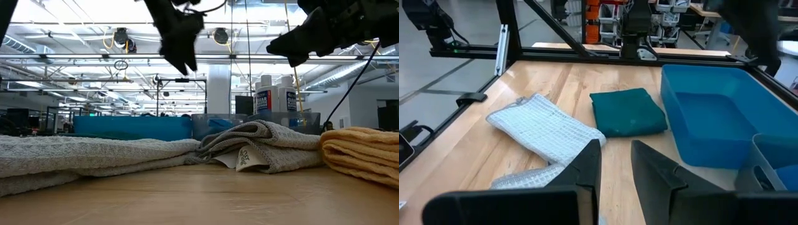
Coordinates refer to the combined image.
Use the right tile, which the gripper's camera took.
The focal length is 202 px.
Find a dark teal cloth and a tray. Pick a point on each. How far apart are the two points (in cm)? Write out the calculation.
Dark teal cloth: at (627, 112), depth ≈ 39.0 cm
Tray: at (711, 118), depth ≈ 41.9 cm
Gap across the image ≈ 18.1 cm
Depth gap = 41.9 - 39.0 = 2.9 cm
Total distance = √(gap across the image² + depth gap²) = √(18.1² + 2.9²) = 18.3 cm
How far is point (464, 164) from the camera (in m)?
0.307
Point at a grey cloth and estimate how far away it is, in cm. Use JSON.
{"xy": [543, 127], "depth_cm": 35.4}
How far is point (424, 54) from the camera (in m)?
2.803
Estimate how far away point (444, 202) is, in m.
0.035
